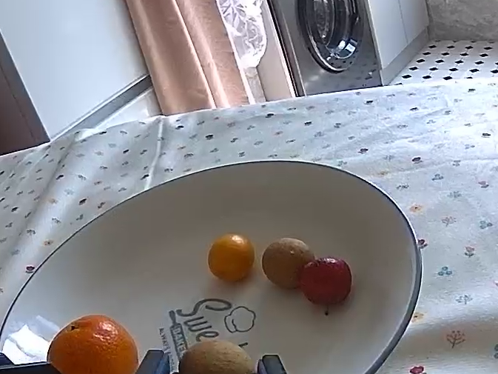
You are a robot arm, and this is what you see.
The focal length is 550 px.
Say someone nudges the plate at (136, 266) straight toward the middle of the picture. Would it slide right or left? right
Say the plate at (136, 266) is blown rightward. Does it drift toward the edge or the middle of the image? the middle
